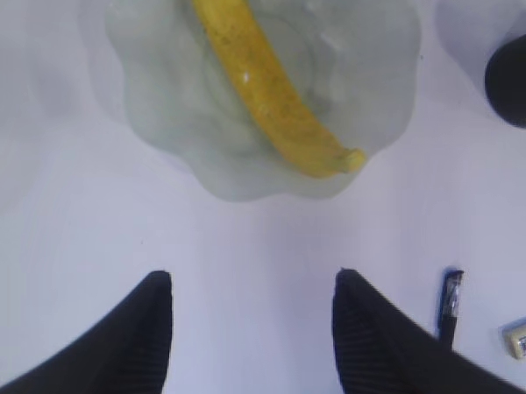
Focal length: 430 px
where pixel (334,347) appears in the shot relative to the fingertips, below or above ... below
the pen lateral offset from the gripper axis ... 17 centimetres to the right
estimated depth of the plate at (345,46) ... 35 centimetres
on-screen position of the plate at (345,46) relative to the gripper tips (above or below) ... above
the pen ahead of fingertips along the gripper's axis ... 21 centimetres
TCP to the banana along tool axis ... 23 centimetres
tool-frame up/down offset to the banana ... 5 centimetres up
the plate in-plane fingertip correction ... 8 centimetres to the right, 5 centimetres up
